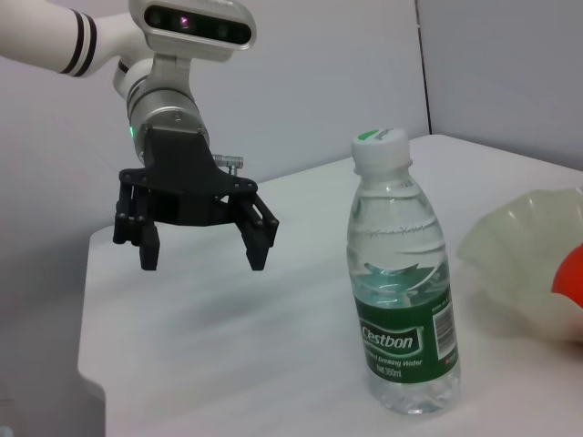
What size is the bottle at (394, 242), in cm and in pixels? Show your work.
Actual size ≈ 18.1 cm
Edge pixels: (375, 130), (423, 413)
Apparent size = √((423 − 375)² + (413 − 130)²) = 287 px
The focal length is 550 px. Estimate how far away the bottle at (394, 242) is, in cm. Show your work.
Depth = focal length × actual size / apparent size = 550 × 18.1 / 287 = 34.7 cm
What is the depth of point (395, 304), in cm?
32.0
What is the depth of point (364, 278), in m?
0.325
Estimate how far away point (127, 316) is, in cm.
56.0
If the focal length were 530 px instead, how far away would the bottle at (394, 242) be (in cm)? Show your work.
Depth = focal length × actual size / apparent size = 530 × 18.1 / 287 = 33.4 cm
